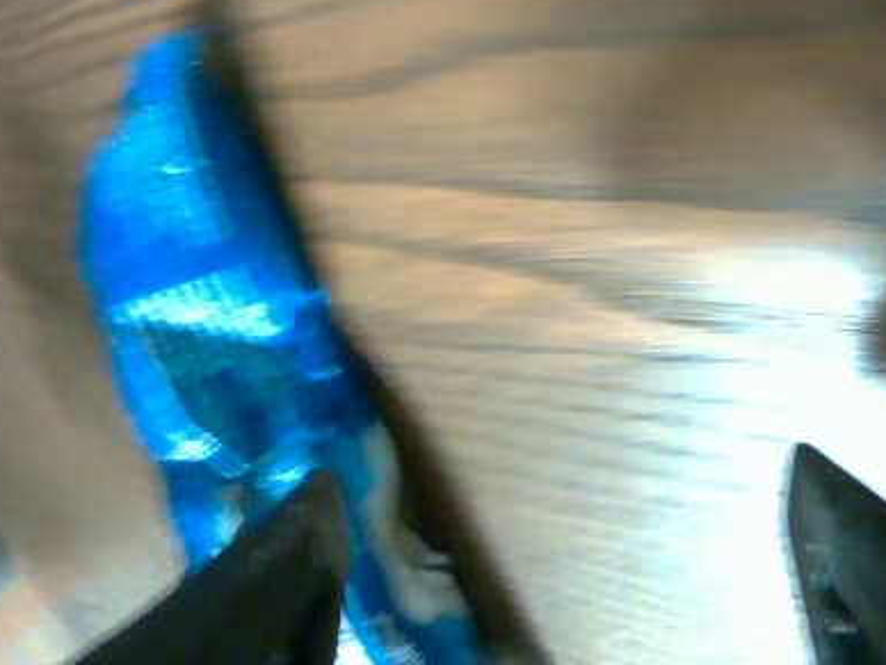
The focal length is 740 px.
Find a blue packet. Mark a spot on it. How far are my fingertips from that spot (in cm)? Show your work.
Where the fingertips would meet: at (542, 523), depth ≈ 9.5 cm
Blue packet: at (254, 412), depth ≈ 16.4 cm
Ahead = object depth − fingertip depth = 16.4 − 9.5 = 6.9 cm
Right of the fingertips ≈ -6.4 cm
Down from the fingertips ≈ 0.1 cm
Straight-line distance = √(ahead² + right² + down²) = √(6.9² + (-6.4)² + 0.1²) = 9.4 cm
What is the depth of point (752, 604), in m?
0.130
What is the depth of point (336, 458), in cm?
16.2
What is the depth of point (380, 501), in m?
0.166
